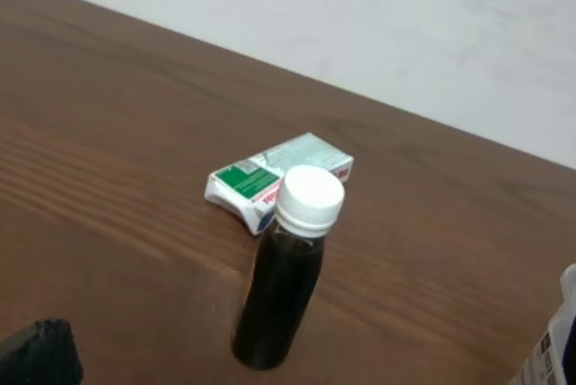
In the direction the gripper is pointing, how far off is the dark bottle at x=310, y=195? Roughly 13.0 cm ahead of the tips.
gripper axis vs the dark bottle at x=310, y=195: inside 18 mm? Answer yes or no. No
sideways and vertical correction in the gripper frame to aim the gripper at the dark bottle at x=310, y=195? Move the gripper 0.1 cm to the right and 4.4 cm down.
